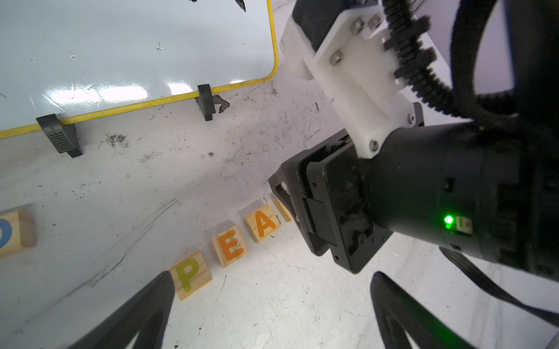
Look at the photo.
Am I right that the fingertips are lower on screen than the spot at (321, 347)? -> No.
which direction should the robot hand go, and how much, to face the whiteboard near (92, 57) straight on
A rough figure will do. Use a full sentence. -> Aligning the claw with the whiteboard in the end effector's frame takes 17 cm to the left and 10 cm up.
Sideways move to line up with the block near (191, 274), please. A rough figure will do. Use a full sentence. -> Lining my fingers up with the block near (191, 274) takes a sideways move of 8 cm to the left.
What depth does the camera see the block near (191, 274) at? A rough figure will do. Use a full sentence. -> The block near (191, 274) sits 18 cm from the camera.
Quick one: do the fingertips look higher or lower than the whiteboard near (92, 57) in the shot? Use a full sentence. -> In the shot, the fingertips appear lower than the whiteboard near (92, 57).
